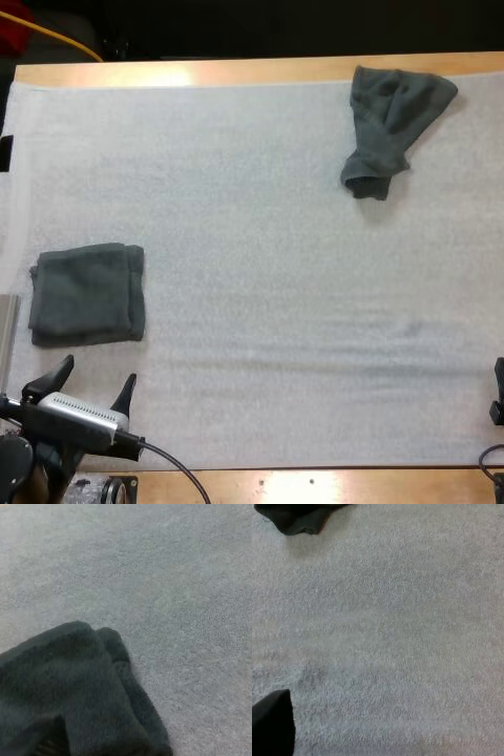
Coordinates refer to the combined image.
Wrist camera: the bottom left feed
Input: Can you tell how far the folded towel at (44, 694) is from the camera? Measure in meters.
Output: Approximately 0.348 m.
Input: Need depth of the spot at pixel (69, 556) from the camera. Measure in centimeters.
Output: I'd say 55.9 cm.
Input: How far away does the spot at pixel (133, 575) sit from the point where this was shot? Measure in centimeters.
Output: I'd estimate 51.0 cm.
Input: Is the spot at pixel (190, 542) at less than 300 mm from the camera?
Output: No
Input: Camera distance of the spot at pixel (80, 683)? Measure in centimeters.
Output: About 34.1 cm from the camera.
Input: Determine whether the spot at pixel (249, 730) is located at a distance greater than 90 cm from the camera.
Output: No
